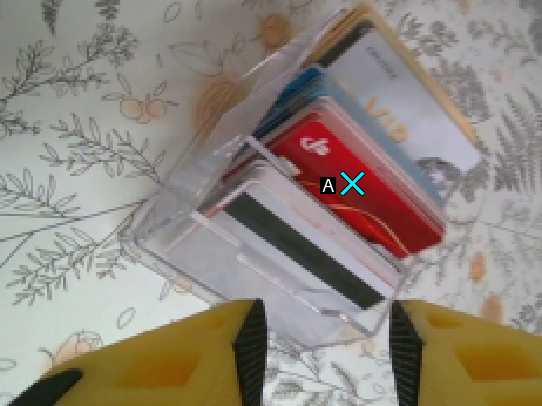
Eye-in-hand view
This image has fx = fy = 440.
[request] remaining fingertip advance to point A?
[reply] Roughly 85 mm
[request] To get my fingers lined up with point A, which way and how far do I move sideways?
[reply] Right 10 mm
